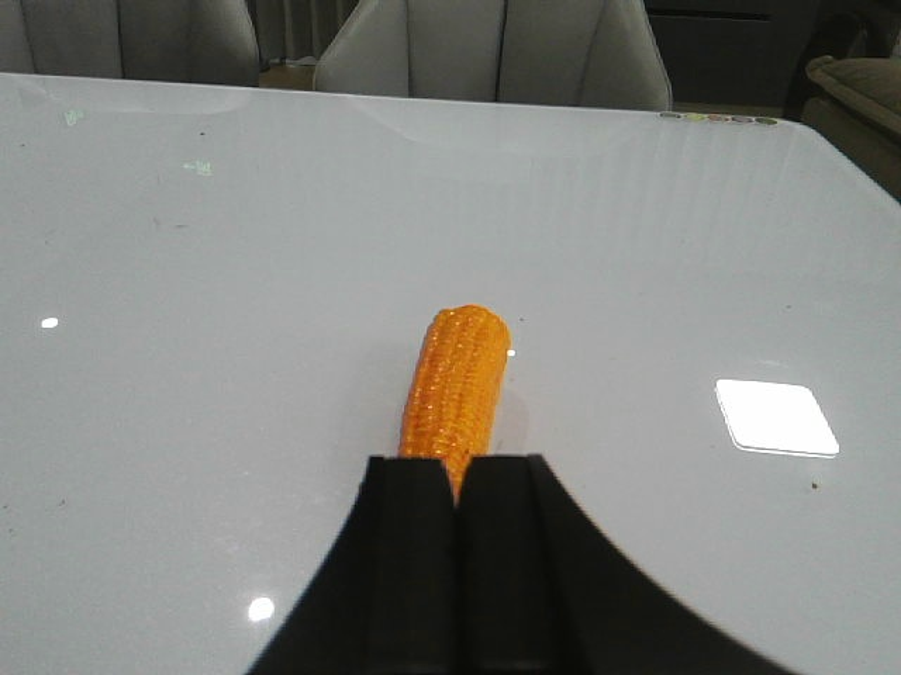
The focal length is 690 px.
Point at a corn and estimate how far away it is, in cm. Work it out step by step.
Pixel: (458, 371)
Edge pixels: (410, 389), (496, 409)
Apparent span = √((496 - 410)² + (409 - 389)²) = 88 px
True span ≈ 4.2 cm
Distance = focal length · true span / apparent span = 690 · 4.2 / 88 = 32.9 cm
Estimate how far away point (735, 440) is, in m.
0.362
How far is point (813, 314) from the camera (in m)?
0.469
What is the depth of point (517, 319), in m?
0.448
